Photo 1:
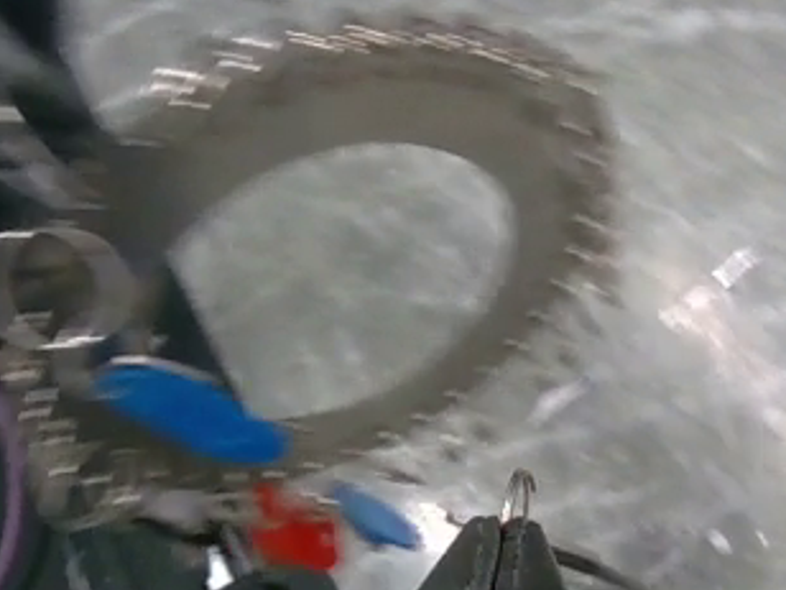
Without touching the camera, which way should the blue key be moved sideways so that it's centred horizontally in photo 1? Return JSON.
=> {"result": "right"}
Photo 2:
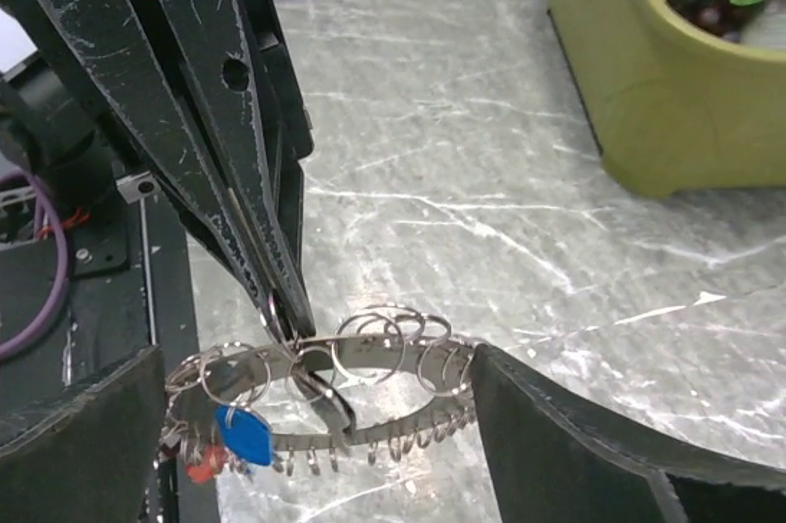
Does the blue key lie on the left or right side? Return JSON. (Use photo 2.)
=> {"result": "left"}
